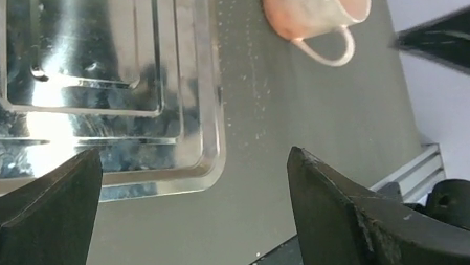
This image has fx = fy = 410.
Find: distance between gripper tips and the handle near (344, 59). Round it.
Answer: Looks like 0.41 m.
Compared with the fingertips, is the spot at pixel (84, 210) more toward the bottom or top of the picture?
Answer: The spot at pixel (84, 210) is closer to the bottom edge than the fingertips.
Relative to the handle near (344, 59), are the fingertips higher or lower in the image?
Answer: In the image, the fingertips appear lower than the handle near (344, 59).
